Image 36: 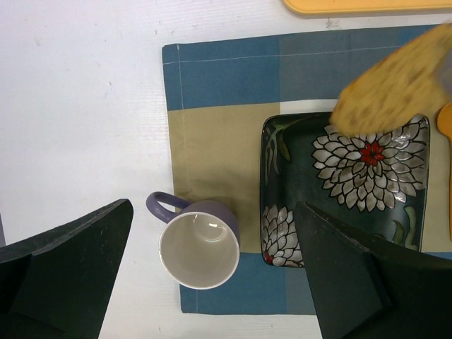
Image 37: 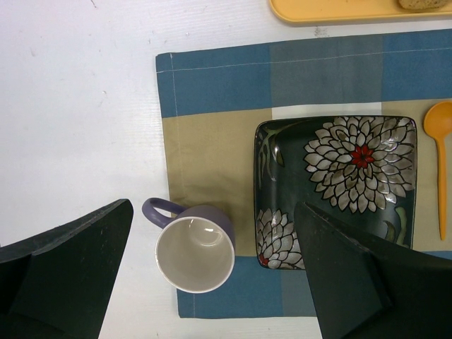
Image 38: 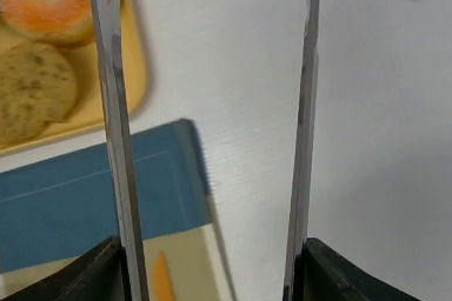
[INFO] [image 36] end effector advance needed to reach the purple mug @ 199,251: 6.1cm
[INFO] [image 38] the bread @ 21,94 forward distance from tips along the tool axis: 19.2cm
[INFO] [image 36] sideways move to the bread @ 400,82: 14.1cm to the right
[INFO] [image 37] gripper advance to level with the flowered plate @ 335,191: 12.5cm
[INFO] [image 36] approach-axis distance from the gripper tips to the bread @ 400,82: 10.7cm
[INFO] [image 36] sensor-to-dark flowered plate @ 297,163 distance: 34.3cm
